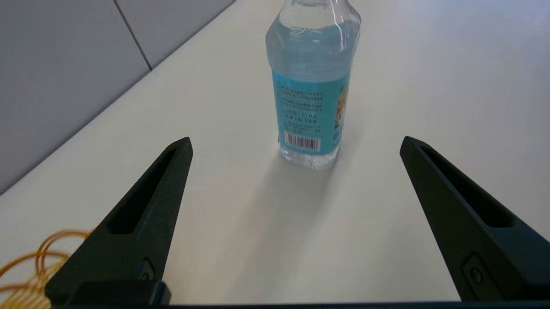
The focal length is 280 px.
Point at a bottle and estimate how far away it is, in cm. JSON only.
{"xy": [312, 37], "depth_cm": 16.4}
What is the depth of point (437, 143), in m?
0.272
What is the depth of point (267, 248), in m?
0.225
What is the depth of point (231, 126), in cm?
30.6
